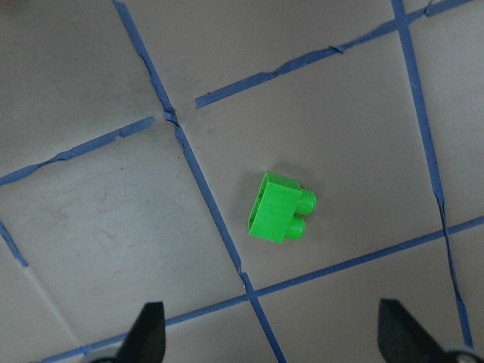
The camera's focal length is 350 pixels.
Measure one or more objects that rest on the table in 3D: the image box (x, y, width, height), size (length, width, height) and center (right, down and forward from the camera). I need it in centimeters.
- green toy block: [248, 172, 68, 71]; [6.5, 6.0, 3.3]; [4.2, 2.7, 37.4] cm

